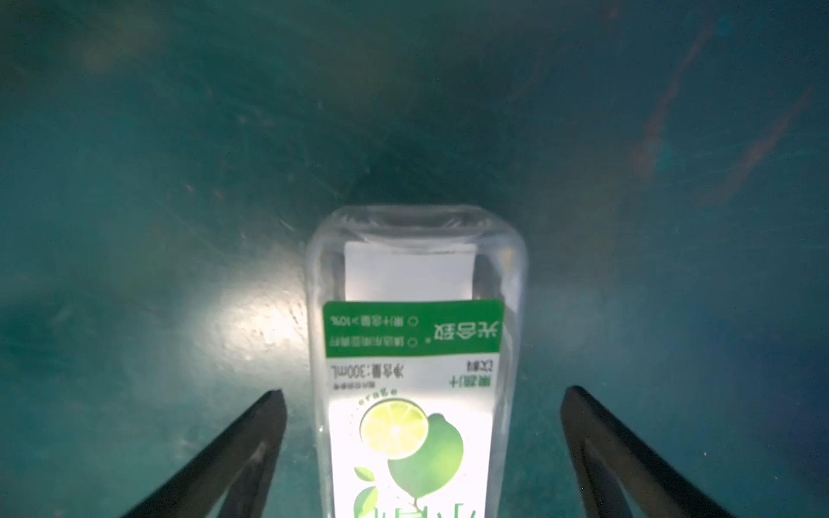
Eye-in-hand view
Estimate the straight-line distance from the gripper tips to the lime-label bottle located at (415,358). (Unit: m) Reply in plain English.
Measured from the fingertips, the lime-label bottle located at (415,358) is 0.018 metres away.
